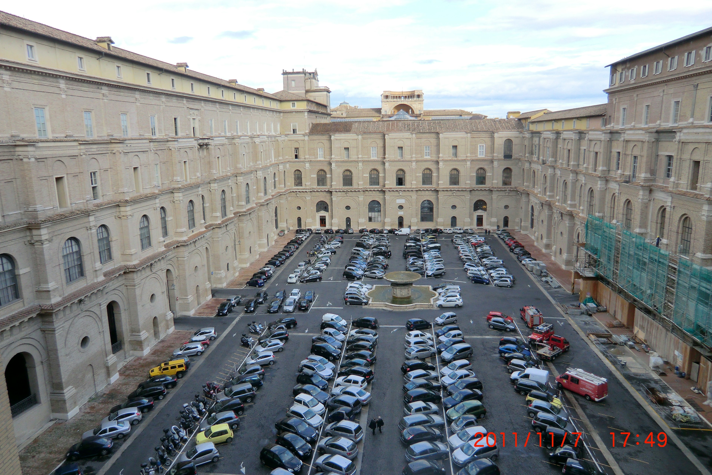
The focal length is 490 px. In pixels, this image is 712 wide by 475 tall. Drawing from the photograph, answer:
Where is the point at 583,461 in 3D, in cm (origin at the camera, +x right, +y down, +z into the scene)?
(1154, 1136, 2489)

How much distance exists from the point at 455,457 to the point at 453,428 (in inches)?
107

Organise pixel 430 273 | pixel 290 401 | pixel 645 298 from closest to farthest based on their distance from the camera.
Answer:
pixel 290 401 → pixel 645 298 → pixel 430 273

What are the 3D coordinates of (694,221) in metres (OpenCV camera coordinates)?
(23.73, -1.14, 34.28)

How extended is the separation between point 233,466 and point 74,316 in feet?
47.9

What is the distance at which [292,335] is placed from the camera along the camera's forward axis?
4225cm

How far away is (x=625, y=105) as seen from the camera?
49.2 m

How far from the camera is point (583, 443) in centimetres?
2641

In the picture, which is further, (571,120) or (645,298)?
(571,120)

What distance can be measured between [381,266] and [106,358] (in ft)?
109

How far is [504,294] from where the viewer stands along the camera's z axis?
168 ft

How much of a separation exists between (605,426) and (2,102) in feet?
128

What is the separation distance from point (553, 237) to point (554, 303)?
743 inches

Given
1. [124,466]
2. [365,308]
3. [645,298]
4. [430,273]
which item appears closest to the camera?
[124,466]

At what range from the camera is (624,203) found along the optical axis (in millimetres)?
44875

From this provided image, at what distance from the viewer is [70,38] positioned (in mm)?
34031

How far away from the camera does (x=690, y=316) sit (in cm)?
3133

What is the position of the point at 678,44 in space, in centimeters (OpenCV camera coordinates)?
(2610, -1564, 3962)

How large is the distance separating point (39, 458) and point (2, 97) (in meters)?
20.0

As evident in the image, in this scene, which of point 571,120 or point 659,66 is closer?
point 659,66

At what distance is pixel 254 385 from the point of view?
33.2 m

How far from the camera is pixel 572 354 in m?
37.5

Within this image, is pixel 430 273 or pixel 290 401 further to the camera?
pixel 430 273
